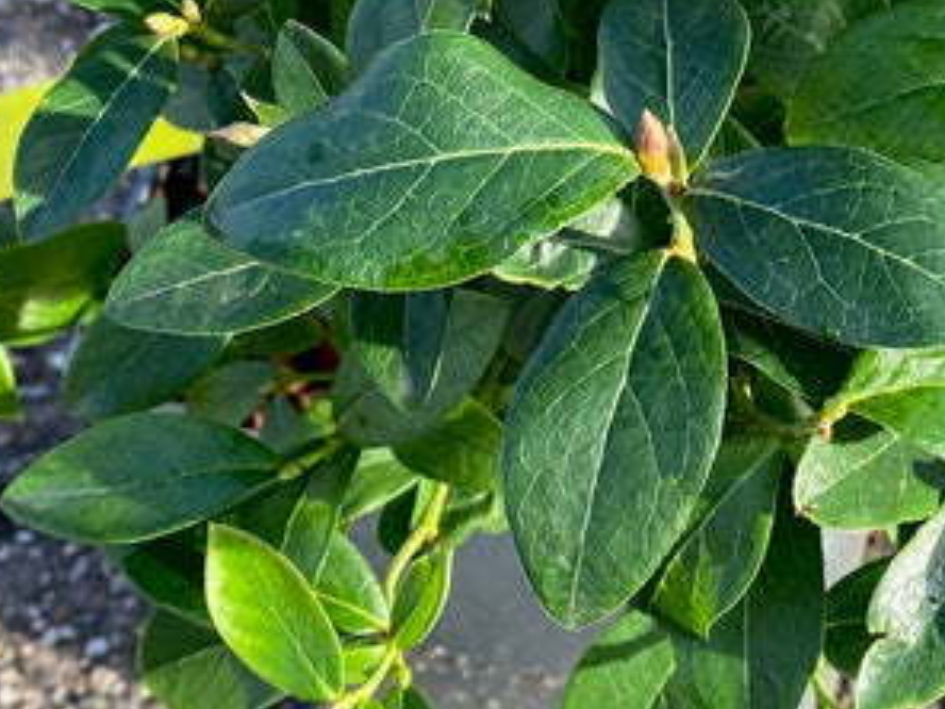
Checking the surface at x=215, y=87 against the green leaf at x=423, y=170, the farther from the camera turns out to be the surface at x=215, y=87.
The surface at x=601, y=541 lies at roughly 63.3 cm from the camera.
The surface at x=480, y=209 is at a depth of 62.5 cm.
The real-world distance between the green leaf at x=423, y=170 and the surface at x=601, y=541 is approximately 6.5 cm.
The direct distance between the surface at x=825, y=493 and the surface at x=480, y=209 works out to 11.5 cm.
